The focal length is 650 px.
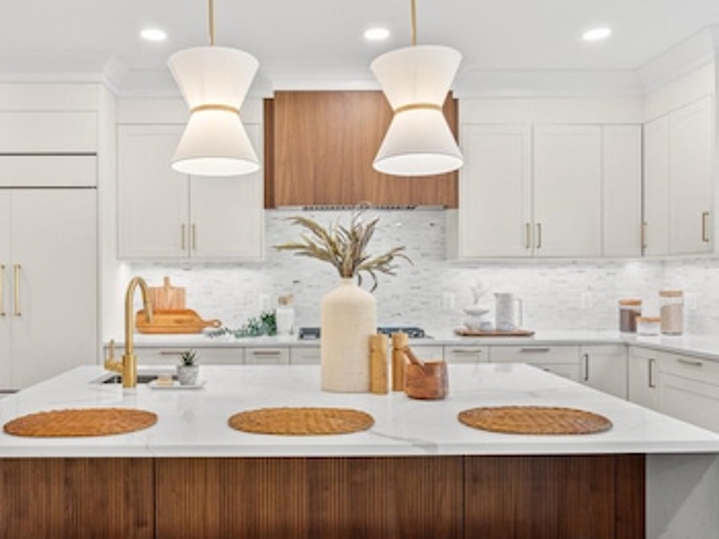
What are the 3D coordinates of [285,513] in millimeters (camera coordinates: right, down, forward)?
(-196, 639, 1675)

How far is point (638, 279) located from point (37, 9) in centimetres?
414

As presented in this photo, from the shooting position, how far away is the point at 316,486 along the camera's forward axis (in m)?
1.68

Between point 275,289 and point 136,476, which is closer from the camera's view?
point 136,476

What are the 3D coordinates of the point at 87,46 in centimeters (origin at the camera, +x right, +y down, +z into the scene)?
(-156, -127, 363)

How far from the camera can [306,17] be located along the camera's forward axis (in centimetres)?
336

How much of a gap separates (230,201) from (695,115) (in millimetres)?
2793

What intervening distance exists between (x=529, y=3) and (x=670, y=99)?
1.40 meters

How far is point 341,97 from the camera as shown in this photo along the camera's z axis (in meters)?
4.22

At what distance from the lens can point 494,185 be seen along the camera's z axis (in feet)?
14.4

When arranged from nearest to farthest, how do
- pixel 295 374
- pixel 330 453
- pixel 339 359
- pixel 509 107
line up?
pixel 330 453
pixel 339 359
pixel 295 374
pixel 509 107

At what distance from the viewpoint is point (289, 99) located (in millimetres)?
4190

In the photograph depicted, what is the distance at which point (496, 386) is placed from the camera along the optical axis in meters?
2.20

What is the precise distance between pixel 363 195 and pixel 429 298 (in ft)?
3.02

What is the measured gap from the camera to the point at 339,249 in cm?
212

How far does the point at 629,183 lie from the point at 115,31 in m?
3.31

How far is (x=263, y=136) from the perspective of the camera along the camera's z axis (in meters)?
4.22

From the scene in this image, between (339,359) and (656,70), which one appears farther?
(656,70)

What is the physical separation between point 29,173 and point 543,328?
139 inches

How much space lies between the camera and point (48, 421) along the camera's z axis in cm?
157

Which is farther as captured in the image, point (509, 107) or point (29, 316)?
point (509, 107)

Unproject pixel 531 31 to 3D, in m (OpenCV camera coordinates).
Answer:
(0.92, -1.29, 3.67)

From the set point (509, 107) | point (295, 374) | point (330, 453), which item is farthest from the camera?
point (509, 107)
